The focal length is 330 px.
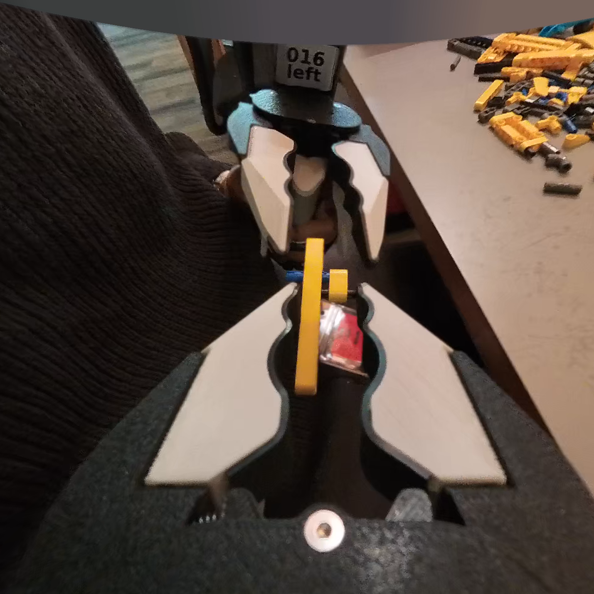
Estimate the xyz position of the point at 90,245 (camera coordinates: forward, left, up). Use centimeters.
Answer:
(17.6, 9.8, 2.4)

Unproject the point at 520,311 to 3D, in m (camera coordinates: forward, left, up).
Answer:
(0.186, -0.134, -0.009)

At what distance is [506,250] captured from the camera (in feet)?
0.71

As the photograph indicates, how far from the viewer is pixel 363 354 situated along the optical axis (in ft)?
0.37

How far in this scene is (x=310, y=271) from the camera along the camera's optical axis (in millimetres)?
148

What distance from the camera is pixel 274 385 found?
84 mm

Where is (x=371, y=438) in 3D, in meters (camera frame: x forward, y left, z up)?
(0.069, -0.016, -0.031)

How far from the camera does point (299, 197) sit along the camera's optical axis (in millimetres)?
234

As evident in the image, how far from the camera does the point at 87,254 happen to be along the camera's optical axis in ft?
0.57

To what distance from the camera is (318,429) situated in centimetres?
27.2

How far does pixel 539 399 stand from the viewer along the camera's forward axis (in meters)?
0.15

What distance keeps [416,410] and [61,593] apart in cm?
6.8

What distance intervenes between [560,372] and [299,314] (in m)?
0.14

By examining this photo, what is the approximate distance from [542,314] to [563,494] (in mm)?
162

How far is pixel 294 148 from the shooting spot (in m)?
0.20

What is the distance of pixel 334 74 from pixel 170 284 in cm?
17.9
